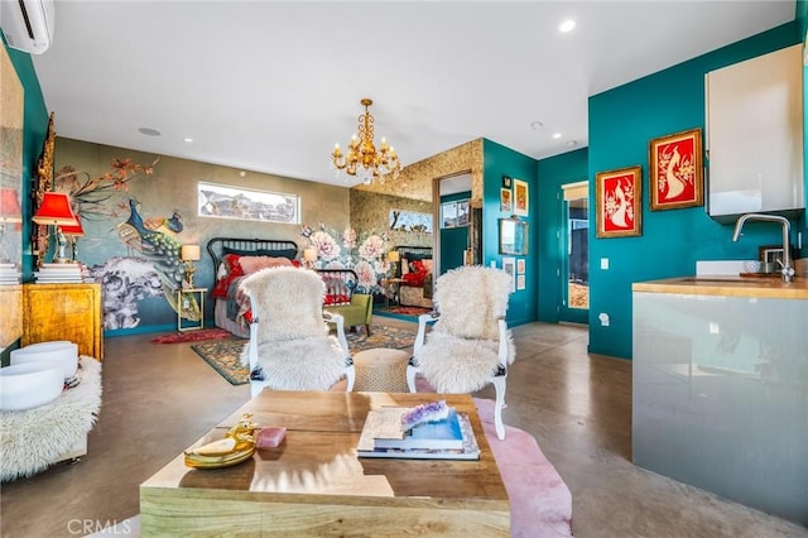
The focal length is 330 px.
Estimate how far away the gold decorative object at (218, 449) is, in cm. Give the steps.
Edge pixels: (186, 466), (256, 423)
True size ≈ 23.9 cm
Apparent size = √((256 - 186)² + (466 - 423)²) = 82 px
Depth = focal length × true size / apparent size = 330 × 23.9 / 82 = 96.2 cm
